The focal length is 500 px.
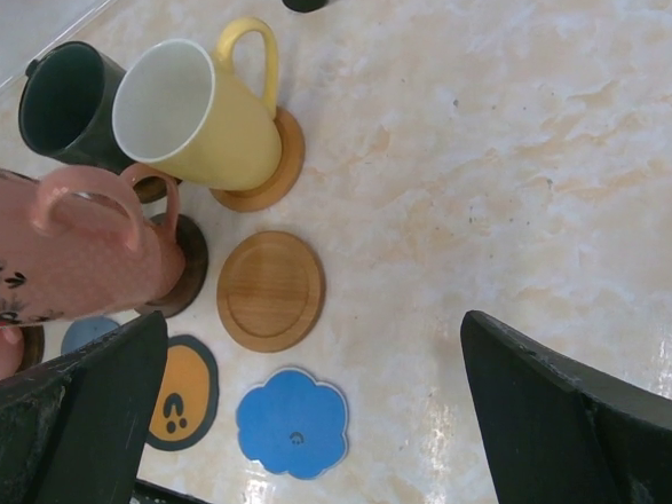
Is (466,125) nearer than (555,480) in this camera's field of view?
No

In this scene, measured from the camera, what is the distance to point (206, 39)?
17.40 inches

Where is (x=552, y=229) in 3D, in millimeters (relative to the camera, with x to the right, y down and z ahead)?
(132, -14, 304)

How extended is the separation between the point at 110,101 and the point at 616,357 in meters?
0.366

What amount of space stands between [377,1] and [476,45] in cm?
9.0

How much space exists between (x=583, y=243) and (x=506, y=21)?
16.1cm

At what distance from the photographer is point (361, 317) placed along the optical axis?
0.342 m

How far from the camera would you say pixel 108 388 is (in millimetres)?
105

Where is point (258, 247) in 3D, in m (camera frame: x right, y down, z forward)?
(-0.060, -0.003, 0.377)

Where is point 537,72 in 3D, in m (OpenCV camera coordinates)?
(0.131, -0.117, 0.324)

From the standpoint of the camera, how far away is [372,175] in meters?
0.356

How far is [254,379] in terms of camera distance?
366 mm

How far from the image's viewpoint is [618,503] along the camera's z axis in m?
0.072

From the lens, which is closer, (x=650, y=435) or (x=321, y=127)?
(x=650, y=435)

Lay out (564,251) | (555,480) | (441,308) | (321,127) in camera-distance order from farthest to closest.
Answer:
(321,127) > (441,308) > (564,251) > (555,480)

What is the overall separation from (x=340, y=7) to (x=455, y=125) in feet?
0.471

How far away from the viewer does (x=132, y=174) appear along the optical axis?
0.325 m

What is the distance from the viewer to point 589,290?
291mm

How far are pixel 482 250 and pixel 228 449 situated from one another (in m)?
0.232

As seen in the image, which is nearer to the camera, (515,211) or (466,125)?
(515,211)

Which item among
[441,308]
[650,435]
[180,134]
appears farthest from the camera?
[180,134]

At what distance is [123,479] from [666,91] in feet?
1.107

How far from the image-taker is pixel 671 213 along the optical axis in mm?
281
